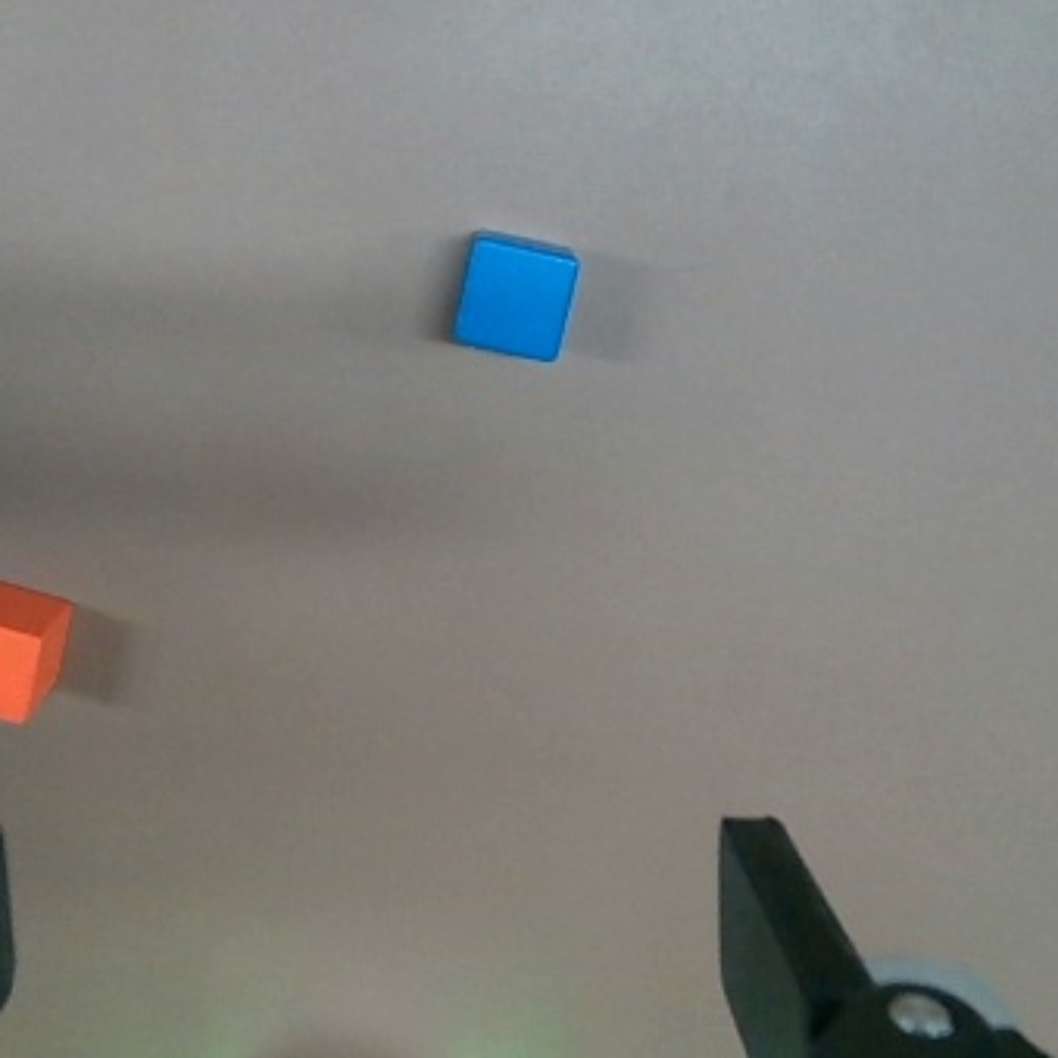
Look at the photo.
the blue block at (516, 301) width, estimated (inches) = 2.0
